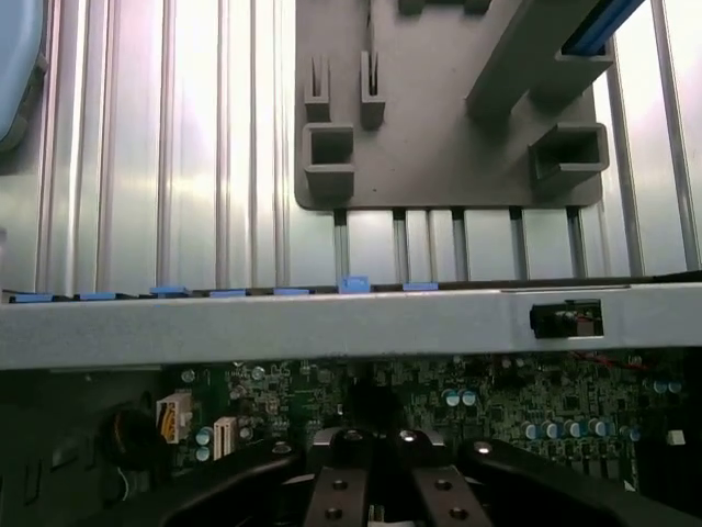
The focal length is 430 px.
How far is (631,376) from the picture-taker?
0.850 ft

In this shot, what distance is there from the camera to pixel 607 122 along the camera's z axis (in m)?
0.303

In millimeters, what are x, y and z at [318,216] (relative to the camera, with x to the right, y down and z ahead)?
(-21, -35, 289)

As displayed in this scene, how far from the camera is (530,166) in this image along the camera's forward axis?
291 mm

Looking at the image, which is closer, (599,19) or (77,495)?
(77,495)

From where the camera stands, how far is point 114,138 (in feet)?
0.966

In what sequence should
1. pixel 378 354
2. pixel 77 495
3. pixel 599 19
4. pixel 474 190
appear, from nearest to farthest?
pixel 378 354 → pixel 77 495 → pixel 599 19 → pixel 474 190

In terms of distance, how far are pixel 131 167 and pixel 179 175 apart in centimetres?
3.4

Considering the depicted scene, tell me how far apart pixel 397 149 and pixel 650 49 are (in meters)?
0.205

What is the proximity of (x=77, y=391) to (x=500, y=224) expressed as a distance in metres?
0.256

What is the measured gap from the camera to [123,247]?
28.5cm

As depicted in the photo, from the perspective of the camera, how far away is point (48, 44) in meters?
0.302

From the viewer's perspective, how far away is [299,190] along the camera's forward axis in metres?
0.288

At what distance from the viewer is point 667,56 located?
0.311 m

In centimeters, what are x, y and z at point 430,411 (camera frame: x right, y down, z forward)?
(4.8, 8.4, 25.5)

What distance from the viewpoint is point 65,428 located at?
0.561 feet

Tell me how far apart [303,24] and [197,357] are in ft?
0.884

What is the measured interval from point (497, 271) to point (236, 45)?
0.240m

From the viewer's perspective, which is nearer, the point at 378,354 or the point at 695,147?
the point at 378,354

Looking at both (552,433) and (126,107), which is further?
(126,107)

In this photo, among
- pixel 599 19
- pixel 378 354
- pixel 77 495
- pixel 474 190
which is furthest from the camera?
pixel 474 190

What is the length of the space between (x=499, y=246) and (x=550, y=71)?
11.3cm

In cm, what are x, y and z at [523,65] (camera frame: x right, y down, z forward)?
(9.5, -11.1, 23.5)
